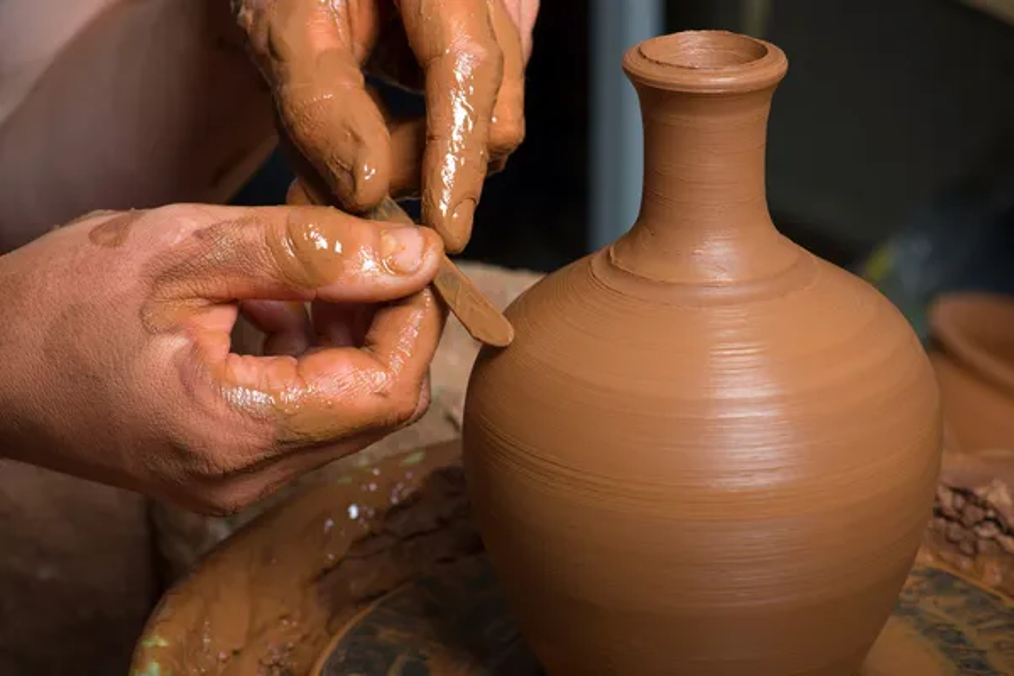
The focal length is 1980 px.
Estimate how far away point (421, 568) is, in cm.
68.4
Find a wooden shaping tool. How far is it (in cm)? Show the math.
Location: (445, 281)
Edge pixels: (299, 176), (511, 340)
Apparent size = sqrt((511 - 299)^2 + (340 - 176)^2) = 268 px
Real size: about 7.5 cm
Depth = focal length * real size / apparent size = 1980 * 7.5 / 268 = 55.4 cm
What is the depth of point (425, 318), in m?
0.55
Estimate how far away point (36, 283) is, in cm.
55.7
